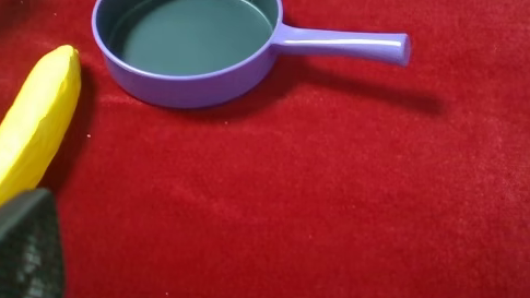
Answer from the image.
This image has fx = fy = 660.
Sideways distance, fingertips to the banana? In inches, please.

6.6 inches left, roughly.

Sideways distance, fingertips to the pan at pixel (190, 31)? In inches, please.

2.9 inches left, roughly.

From the fingertips, how far forward (along the gripper axis) is the pan? In inches, please.

I'd say 16.5 inches.

How far in the gripper's pointing direction does the banana lie beyond the fingertips? In inches, please.

10.4 inches from the fingertips.

